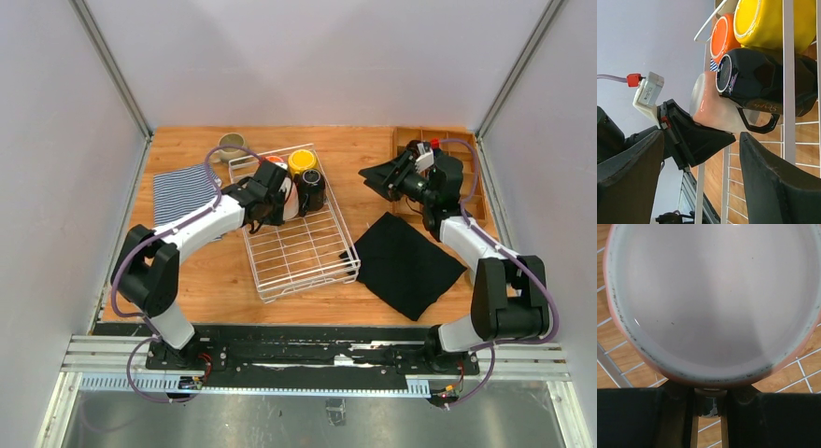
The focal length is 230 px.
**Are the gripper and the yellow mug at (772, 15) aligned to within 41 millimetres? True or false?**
False.

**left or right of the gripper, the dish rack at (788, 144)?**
right

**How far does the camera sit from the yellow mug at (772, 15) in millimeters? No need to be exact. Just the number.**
274

